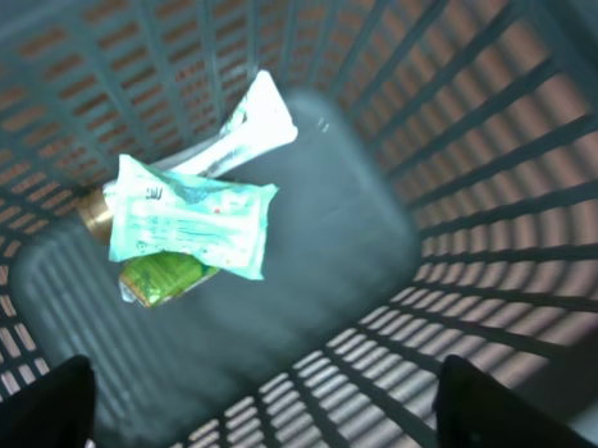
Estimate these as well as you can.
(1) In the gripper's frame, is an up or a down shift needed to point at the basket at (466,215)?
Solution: down
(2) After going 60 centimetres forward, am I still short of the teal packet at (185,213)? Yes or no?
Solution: no
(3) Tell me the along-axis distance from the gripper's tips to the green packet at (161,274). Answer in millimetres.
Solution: 225 millimetres
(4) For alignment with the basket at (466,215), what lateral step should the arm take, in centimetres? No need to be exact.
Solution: right: 17 centimetres
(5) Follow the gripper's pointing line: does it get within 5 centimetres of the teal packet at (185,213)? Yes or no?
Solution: no
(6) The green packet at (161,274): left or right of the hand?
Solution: left
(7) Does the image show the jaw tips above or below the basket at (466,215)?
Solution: below
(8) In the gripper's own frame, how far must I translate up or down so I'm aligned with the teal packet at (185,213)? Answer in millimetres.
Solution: down: 61 millimetres
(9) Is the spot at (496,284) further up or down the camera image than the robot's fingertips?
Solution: up
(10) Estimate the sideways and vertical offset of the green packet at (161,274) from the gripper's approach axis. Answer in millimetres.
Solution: left: 81 millimetres / down: 112 millimetres
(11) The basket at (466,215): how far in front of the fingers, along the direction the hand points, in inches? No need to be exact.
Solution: 9 inches
